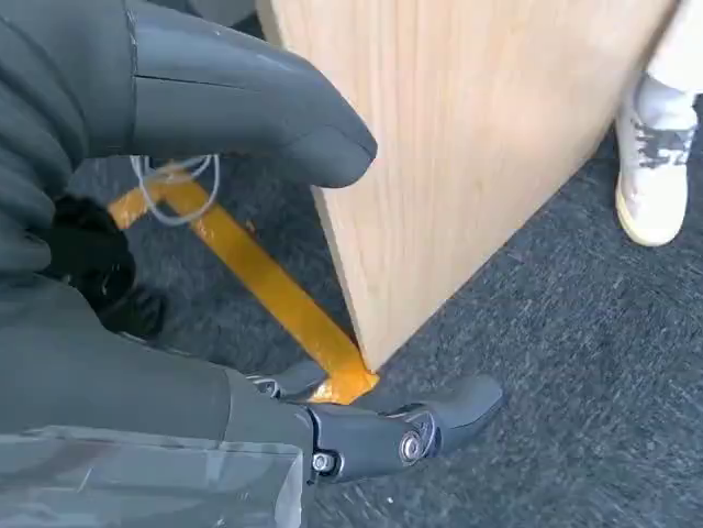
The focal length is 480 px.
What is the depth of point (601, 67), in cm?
57.4
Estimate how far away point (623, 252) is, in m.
0.792
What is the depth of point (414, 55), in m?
0.288
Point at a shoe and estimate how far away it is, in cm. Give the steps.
Position in the image: (651, 189)
Edges: (641, 244), (656, 119)
Span in pixels = sqrt((656 - 641)^2 + (244 - 119)^2) = 126 px
Real span: about 20.0 cm
Depth = focal length * real span / span in pixels = 480 * 20.0 / 126 = 76.2 cm
